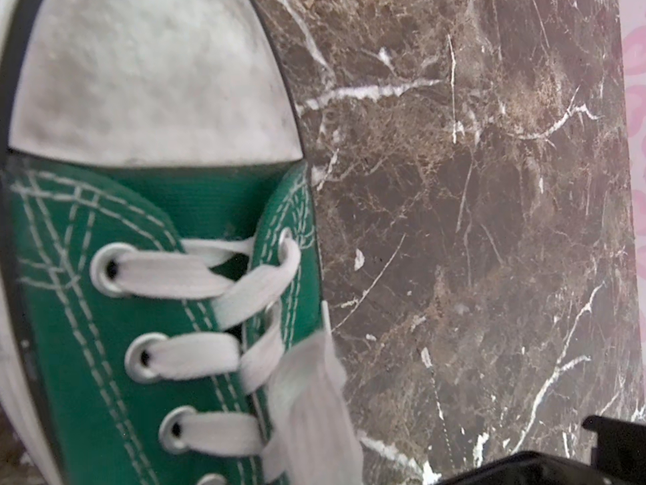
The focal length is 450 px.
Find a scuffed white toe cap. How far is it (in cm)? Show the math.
Position in the image: (149, 79)
Edge pixels: (29, 42), (268, 42)
Apparent size = 268 − 29 = 239 px
True size ≈ 5.2 cm
Depth = focal length × true size / apparent size = 450 × 5.2 / 239 = 9.8 cm
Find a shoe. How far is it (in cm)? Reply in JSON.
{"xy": [123, 199], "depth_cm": 8.5}
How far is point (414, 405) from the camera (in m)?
0.22
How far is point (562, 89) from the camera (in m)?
0.38
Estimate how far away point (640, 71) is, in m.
0.57
